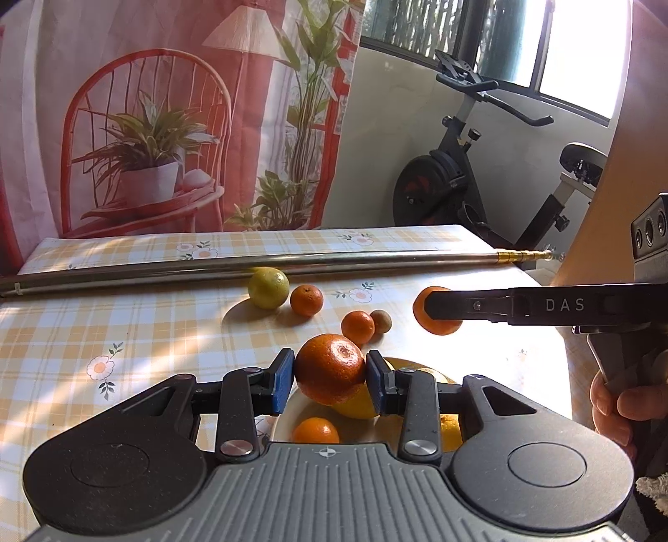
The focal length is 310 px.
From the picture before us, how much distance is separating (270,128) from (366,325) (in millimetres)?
681

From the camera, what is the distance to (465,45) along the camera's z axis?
4.284 feet

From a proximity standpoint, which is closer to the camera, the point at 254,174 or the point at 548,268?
the point at 548,268

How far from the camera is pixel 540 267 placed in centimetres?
67.1

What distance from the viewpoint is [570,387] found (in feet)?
1.023

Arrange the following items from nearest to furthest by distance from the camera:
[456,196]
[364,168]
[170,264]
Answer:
[170,264]
[456,196]
[364,168]

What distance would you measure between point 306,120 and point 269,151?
16.6 cm

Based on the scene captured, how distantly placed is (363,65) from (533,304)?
4.892 ft

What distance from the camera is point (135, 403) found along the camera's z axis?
72 mm

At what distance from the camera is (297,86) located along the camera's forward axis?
2.501 ft

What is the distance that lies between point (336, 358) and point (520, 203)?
4.421ft

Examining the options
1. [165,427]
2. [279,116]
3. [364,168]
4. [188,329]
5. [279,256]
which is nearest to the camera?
[165,427]

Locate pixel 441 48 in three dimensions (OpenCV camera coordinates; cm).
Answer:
(65.1, -135.0, 133.7)

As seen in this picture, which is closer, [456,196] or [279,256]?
[279,256]

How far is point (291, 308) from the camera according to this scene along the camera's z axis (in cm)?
35.4

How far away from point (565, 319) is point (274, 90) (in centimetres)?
83.1

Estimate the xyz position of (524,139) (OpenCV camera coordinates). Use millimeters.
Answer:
(852, -617, 1055)

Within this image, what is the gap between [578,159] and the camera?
60.0 centimetres

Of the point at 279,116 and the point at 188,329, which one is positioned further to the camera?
the point at 279,116

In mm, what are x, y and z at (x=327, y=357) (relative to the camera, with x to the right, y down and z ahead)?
(0, 33, 133)

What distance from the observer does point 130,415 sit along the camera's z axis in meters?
0.068

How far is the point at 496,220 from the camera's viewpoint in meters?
1.241

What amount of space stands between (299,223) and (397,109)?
2.843 ft
